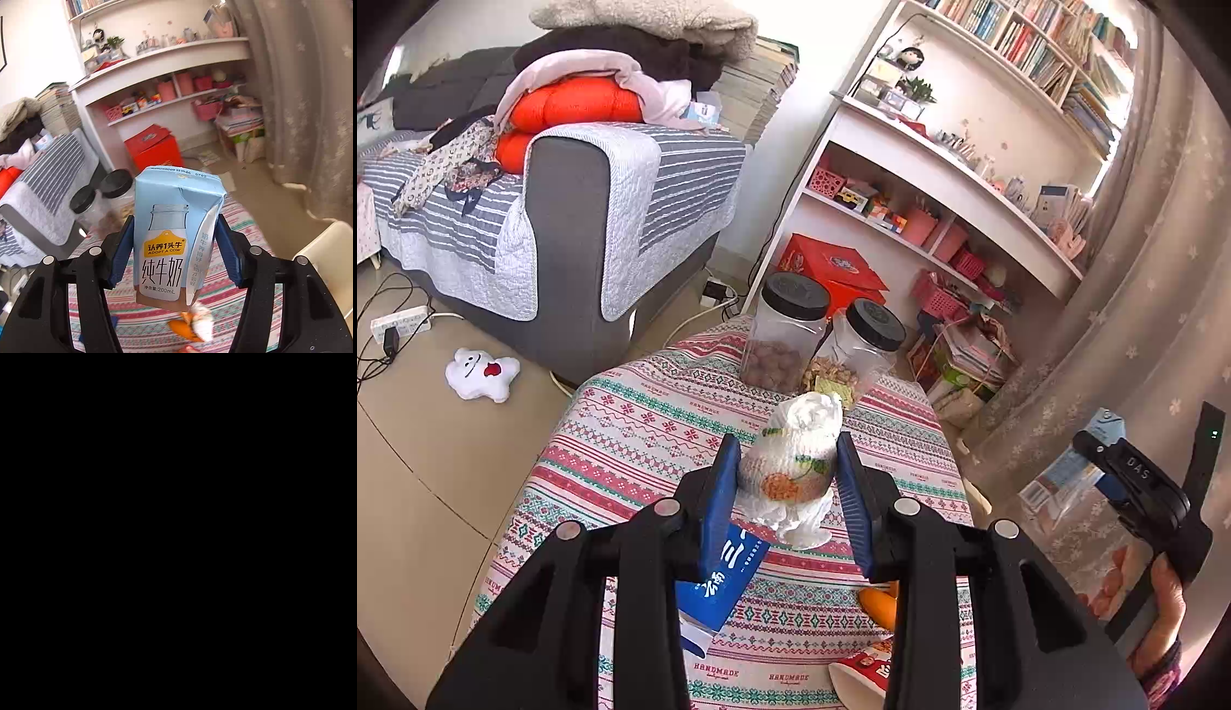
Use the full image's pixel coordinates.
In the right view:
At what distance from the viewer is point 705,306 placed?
104.6 centimetres

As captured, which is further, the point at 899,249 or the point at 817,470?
the point at 899,249

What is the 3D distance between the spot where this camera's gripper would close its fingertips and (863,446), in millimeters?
396

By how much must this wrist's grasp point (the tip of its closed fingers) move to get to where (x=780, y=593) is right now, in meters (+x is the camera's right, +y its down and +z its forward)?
(-0.007, 0.203, 0.154)

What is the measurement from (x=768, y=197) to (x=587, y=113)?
80.0cm

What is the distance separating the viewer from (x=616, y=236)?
1.366ft

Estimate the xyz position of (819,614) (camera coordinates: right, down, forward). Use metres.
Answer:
(0.034, 0.266, 0.279)

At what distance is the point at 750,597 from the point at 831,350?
333mm

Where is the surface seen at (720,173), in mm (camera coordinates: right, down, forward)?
(-167, -467, 735)

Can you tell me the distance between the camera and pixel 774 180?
108.3cm

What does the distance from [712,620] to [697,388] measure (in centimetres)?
31.6

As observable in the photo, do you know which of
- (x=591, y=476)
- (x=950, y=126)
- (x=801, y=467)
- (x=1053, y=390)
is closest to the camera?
(x=801, y=467)

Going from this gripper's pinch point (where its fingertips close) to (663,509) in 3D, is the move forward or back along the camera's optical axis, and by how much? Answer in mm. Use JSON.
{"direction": "back", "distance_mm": 57}

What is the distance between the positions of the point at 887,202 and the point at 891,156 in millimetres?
376

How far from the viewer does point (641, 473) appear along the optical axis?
32.2cm

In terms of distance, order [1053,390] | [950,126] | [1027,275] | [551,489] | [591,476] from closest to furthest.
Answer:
[551,489], [591,476], [1053,390], [950,126], [1027,275]

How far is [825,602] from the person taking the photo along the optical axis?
29.2cm

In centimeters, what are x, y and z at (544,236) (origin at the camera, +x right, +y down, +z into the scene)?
(-38.4, -19.9, 40.2)

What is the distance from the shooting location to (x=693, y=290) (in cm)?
108.1

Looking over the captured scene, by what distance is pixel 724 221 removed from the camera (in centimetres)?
99.8

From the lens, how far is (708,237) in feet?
3.040

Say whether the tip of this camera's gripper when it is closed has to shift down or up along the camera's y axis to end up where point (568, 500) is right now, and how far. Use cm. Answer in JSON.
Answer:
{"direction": "down", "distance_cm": 10.1}

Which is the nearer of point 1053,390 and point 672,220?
point 672,220

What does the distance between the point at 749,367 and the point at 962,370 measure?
839mm

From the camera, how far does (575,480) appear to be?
0.277 meters

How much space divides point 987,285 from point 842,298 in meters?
0.601

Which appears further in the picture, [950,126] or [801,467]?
[950,126]
